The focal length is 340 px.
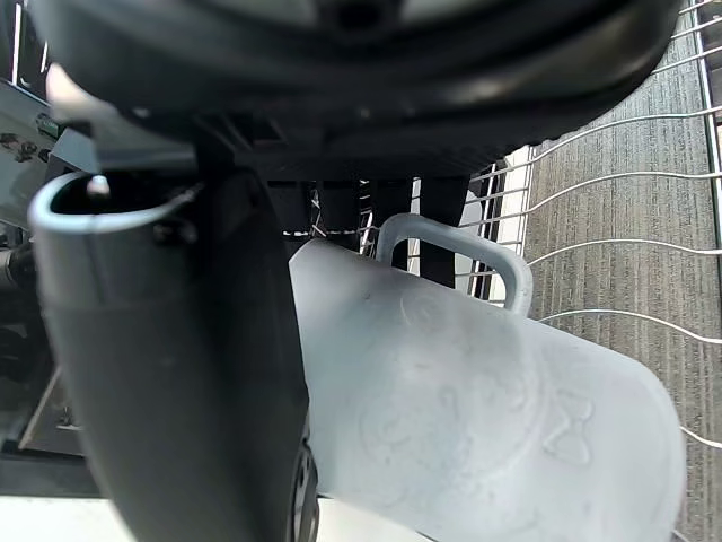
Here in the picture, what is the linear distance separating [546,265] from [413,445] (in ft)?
2.137

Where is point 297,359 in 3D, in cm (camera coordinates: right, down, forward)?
(-1.4, 1.6, 6.7)

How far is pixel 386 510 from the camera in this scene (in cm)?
7.2

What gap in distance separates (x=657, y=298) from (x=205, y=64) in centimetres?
64.5

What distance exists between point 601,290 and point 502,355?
1.939 ft

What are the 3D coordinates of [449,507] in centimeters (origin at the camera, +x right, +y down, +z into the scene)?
(1.7, 4.7, 7.0)

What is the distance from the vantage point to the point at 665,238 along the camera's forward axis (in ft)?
1.710

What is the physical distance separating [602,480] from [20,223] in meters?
0.264

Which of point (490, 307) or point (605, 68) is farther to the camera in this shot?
point (490, 307)

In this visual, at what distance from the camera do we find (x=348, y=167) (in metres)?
0.078

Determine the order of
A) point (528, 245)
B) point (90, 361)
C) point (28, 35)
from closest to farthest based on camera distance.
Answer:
point (90, 361), point (28, 35), point (528, 245)

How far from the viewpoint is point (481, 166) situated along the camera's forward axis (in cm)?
7.7

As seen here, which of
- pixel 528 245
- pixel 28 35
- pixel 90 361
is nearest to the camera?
pixel 90 361

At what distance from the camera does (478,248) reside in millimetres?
114

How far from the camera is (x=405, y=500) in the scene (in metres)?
0.071

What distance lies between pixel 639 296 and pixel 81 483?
2.196 feet

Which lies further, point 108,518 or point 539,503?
point 108,518

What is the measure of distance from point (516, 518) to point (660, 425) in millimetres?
41

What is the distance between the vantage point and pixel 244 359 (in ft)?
0.165

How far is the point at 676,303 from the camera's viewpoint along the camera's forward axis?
0.482 metres

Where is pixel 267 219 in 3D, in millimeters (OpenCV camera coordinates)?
(-17, -10, 58)

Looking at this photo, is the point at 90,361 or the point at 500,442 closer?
the point at 90,361

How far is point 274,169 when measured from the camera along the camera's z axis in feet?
0.246
